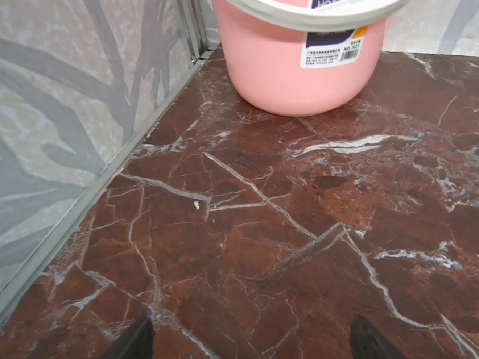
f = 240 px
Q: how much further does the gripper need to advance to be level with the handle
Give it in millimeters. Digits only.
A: 139
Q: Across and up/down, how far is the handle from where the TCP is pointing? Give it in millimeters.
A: right: 73 / up: 115
